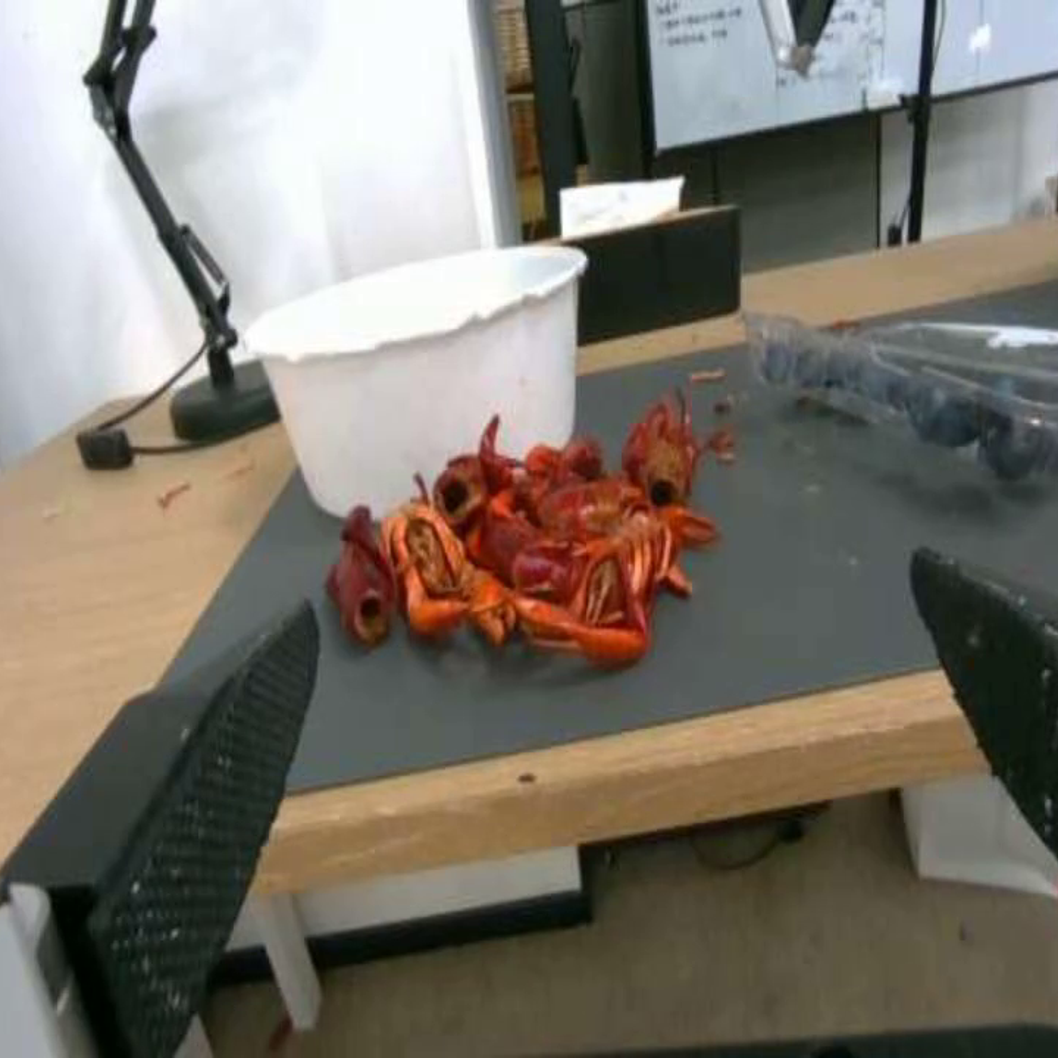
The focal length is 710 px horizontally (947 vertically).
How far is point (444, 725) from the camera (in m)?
0.285
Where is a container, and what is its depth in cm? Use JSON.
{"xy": [391, 365], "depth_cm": 39.5}
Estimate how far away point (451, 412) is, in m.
0.410
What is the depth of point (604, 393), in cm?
58.0
